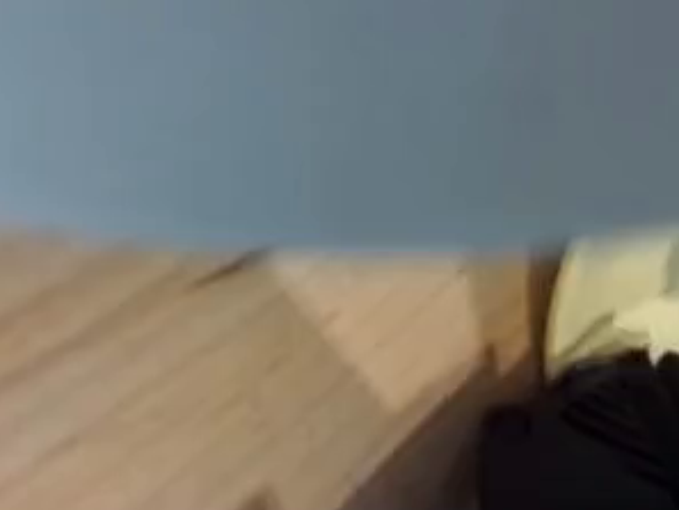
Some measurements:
Question: Could you tell me how far apart point (x=62, y=403) and point (x=117, y=328) really are?
Answer: 0.010 m.

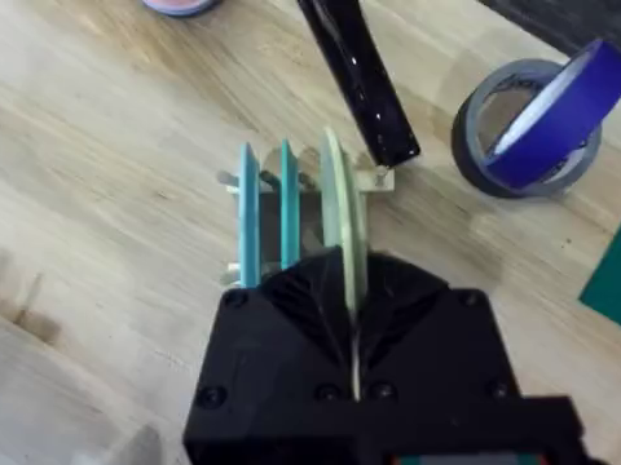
Question: Could you tell me how far apart point (x=127, y=399) and point (x=52, y=424) really are?
Answer: 0.062 m.

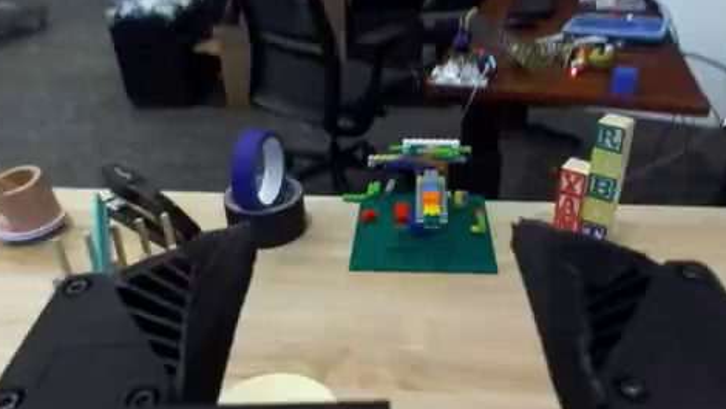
Question: Could you tell me how far apart point (x=416, y=283) and the cream-yellow plate near (x=278, y=386) really are?
Answer: 0.184 m.

